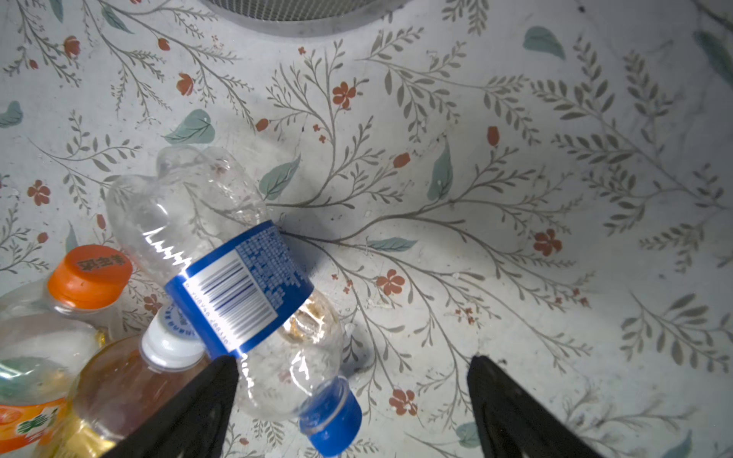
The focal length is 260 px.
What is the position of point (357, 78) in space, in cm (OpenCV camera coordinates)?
(0.1, -7.6, 14.4)

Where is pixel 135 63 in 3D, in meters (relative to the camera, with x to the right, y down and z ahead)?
(-0.134, -0.091, 0.156)

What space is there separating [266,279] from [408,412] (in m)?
0.129

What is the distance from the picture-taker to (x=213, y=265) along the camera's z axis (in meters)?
0.106

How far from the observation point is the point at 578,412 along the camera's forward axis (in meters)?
0.154

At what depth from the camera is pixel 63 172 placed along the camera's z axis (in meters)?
0.171

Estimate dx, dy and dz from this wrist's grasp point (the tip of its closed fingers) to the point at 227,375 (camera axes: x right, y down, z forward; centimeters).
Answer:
(-4.5, -0.1, -0.5)

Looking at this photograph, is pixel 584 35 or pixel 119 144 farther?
pixel 119 144

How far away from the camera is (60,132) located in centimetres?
16.7

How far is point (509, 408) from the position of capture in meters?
0.071

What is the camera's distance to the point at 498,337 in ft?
0.505

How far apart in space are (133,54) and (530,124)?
234 mm

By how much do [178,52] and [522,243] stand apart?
226 mm

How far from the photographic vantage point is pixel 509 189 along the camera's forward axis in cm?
14.3

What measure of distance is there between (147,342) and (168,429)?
0.086 meters

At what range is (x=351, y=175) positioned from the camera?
15.1 cm

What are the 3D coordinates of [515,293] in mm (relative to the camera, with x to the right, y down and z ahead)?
(94, 38, 149)

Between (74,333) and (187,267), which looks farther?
(74,333)

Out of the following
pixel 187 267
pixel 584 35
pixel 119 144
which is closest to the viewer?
pixel 187 267

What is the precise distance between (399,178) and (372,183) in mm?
16

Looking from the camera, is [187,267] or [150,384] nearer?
[187,267]

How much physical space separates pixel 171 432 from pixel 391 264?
11.6cm

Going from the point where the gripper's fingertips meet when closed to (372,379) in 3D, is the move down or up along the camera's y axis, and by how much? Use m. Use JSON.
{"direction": "down", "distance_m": 0.043}

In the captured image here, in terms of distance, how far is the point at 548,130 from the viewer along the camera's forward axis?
0.136 metres

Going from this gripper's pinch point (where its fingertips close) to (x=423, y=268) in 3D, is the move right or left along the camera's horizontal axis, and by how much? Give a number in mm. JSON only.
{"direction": "right", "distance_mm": 40}

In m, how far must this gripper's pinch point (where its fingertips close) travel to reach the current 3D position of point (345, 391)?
0.056

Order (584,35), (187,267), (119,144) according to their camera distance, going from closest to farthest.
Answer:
1. (187,267)
2. (584,35)
3. (119,144)
